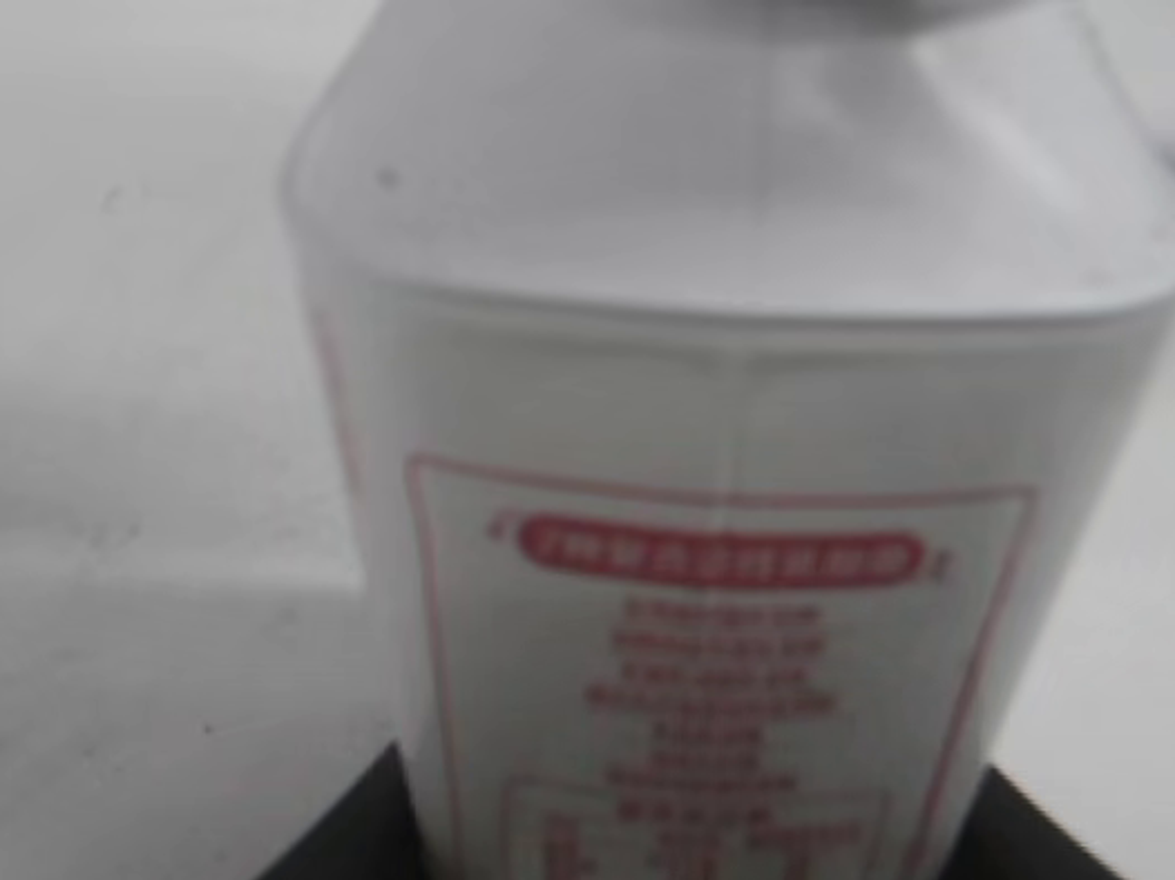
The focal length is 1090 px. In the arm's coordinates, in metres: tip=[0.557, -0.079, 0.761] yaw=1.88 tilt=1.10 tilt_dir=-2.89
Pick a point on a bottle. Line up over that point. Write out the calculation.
Bottle: at (720, 447)
Spot straight below the gripper: (668, 837)
Error right in the image ≈ -0.006 m (as if seen from straight overhead; perspective puts the point's pixel right of the landing spot)
Error up in the image ≈ -0.005 m (as if seen from straight overhead; perspective puts the point's pixel above the landing spot)
Image right, in the arm's axes = (cos(yaw), sin(yaw)) = (cos(1.88), sin(1.88)) = (-0.304, 0.953)
Image up, in the arm's axes = (-sin(yaw), cos(yaw)) = (-0.953, -0.304)
Move = error right × image right + error up × image up = -0.006 × (-0.304, 0.953) + (-0.005) × (-0.953, -0.304) = (0.007, -0.004) m
Goal = tip + move = (0.557, -0.079) + (0.007, -0.004) = (0.564, -0.083) m
Length of the move = √(0.007² + (-0.004)²) = 0.008 m
Lined up to begin with (within 0.02 m)? 0.008 < 0.02, so yes
